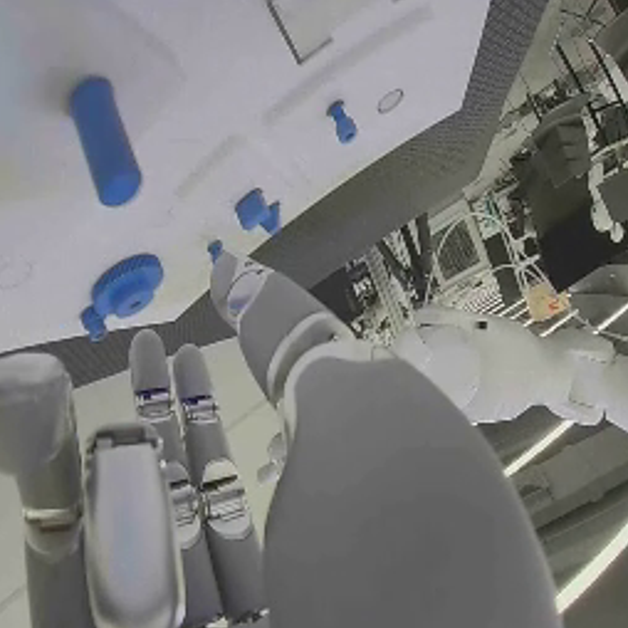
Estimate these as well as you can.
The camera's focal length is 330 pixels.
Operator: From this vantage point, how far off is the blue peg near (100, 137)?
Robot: 0.10 m from the camera.
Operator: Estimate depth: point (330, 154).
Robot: Its depth is about 0.27 m.
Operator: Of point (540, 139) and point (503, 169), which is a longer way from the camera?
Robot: I think point (503, 169).
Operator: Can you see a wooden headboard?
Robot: no
